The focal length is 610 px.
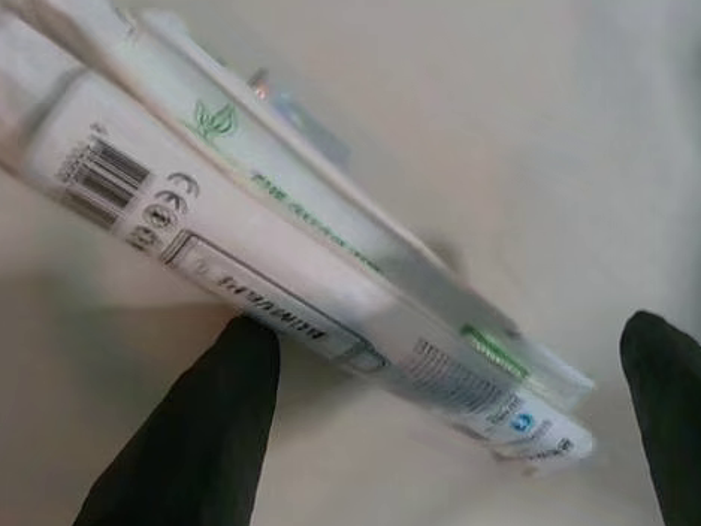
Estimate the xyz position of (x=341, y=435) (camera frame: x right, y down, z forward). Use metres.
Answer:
(-0.001, 0.032, 0.113)

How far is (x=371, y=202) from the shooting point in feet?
0.350

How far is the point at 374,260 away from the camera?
101 mm

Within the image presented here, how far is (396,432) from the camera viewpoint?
0.119m

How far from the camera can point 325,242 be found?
9.3 centimetres

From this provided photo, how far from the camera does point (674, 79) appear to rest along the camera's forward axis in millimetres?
142

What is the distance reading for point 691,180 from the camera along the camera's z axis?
148mm

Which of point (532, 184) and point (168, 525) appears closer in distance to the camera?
point (168, 525)

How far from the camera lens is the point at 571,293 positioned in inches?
5.36

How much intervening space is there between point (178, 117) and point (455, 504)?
0.308ft

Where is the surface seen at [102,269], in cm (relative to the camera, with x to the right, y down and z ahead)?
(-3.6, 0.1, 9.4)

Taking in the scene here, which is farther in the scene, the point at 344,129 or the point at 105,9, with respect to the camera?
the point at 344,129

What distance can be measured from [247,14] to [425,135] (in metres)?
0.038

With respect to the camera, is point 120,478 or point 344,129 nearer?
point 120,478

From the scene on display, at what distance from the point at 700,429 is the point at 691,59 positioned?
109 mm

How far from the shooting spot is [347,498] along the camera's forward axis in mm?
114

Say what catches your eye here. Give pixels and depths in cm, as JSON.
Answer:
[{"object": "white packet", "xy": [266, 233], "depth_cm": 8.8}]

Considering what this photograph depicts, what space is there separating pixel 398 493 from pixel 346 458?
15mm
